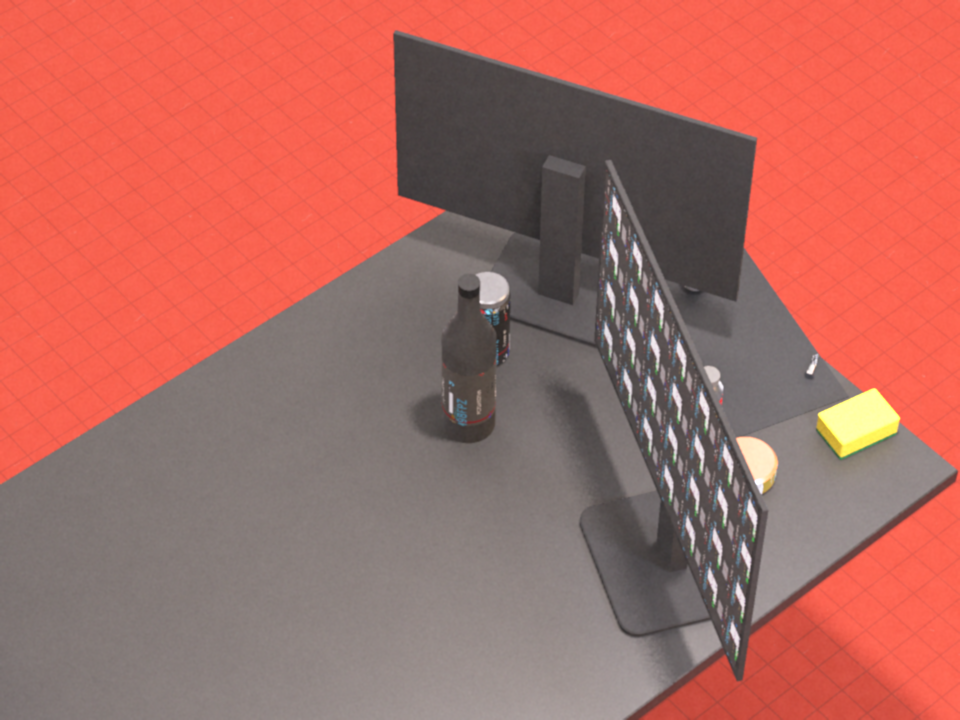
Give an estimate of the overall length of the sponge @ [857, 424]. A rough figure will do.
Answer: 0.1 m
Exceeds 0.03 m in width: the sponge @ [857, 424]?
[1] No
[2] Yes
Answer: [2]
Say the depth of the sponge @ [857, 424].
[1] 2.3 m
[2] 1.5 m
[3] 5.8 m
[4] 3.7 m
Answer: [4]
